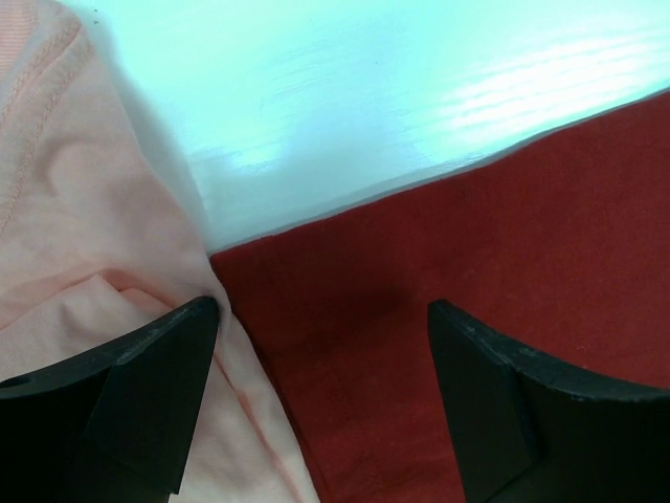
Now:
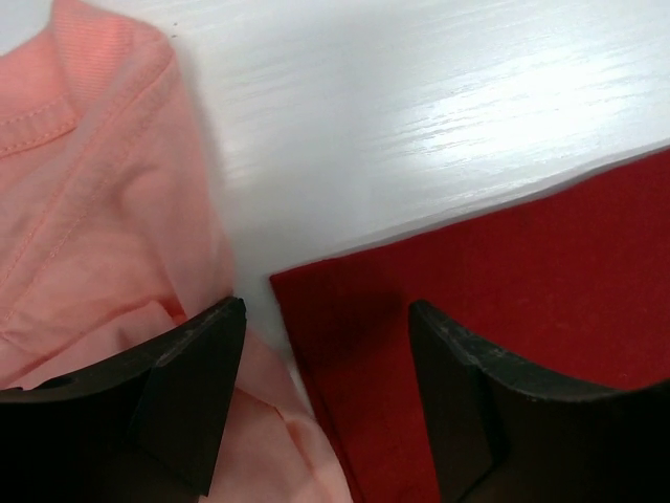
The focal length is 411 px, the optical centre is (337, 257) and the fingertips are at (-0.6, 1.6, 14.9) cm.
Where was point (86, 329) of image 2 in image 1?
[32, 303]
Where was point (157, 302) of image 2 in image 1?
[100, 276]
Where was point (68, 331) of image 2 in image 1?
[19, 306]
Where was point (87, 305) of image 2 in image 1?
[36, 281]
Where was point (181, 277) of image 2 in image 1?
[126, 252]
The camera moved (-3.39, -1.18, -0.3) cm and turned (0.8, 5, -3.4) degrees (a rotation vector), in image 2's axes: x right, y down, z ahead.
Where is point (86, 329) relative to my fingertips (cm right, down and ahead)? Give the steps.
Match in image 1: (32, 303)
Lens distortion: small
With the camera's turn undone = (32, 303) rotated by (-0.8, -5, 3.4) degrees = (-31, 292)
Disparity in x = -31 − 86 = -117 px
Pixels from centre = -31 − 337 = -368 px
Depth = (focal length × move right − pixels from centre × move ahead) ÷ disparity = (411 × (-3.39) − (-368) × (-0.3)) ÷ (-117) = (-1393.29 − 110.4) ÷ (-117) = -1503.69 ÷ (-117) = 12.9 cm
Right of the camera = (x − centre x) × depth ÷ focal length = (86 − 337) × 12.9 ÷ 411 = -7.9 cm
Down from the camera = (y − centre y) × depth ÷ focal length = (329 − 257) × 12.9 ÷ 411 = 2.3 cm
Offset = (right, down, depth) − fingertips = (-7.9, 2.3, 12.9) − (-0.6, 1.6, 14.9) = (-7.3, 0.7, -2.0) cm
Between the fingers? no
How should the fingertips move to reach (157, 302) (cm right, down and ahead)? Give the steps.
Match in image 1: (100, 276)
Lens distortion: small
With the camera's turn undone = (100, 276) rotated by (-0.8, -5, 3.4) degrees = (48, 267)
Disparity in x = 48 − 157 = -109 px
Pixels from centre = 48 − 337 = -289 px
Depth = (focal length × move right − pixels from centre × move ahead) ÷ disparity = (411 × (-3.39) − (-289) × (-0.3)) ÷ (-109) = (-1393.29 − 86.7) ÷ (-109) = -1479.99 ÷ (-109) = 13.6 cm
Right of the camera = (x − centre x) × depth ÷ focal length = (157 − 337) × 13.6 ÷ 411 = -6.0 cm
Down from the camera = (y − centre y) × depth ÷ focal length = (302 − 257) × 13.6 ÷ 411 = 1.5 cm
Offset = (right, down, depth) − fingertips = (-6.0, 1.5, 13.6) − (-0.6, 1.6, 14.9) = (-5.4, -0.1, -1.3) cm
Between the fingers? no
